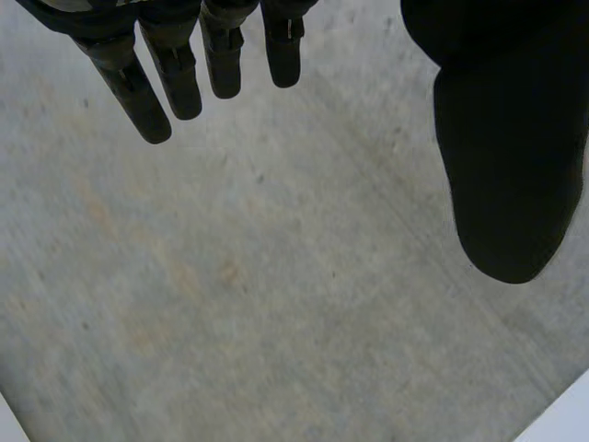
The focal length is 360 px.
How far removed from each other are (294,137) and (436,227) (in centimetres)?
24.6

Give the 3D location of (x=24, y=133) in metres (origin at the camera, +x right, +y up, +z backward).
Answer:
(-0.393, 0.132, -0.519)

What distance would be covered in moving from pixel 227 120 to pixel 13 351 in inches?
16.75

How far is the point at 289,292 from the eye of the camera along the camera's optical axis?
1.635 feet

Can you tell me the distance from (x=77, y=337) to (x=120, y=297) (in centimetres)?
7.4

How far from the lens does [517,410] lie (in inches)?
19.05

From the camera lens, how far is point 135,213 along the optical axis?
50.8 cm

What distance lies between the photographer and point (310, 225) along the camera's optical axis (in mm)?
515

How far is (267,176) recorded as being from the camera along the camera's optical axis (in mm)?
525

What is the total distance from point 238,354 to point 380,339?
19.3 centimetres

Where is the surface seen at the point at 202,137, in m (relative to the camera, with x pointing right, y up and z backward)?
(-0.137, 0.127, -0.530)

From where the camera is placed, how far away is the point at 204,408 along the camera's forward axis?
0.469 metres

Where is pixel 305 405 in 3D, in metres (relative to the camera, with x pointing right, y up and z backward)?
(0.013, -0.240, -0.474)

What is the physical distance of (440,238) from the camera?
519 millimetres

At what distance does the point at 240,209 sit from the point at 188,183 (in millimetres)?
85

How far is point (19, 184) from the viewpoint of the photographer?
50.7cm

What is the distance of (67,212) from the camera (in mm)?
504

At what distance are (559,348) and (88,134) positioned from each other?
73.6 cm
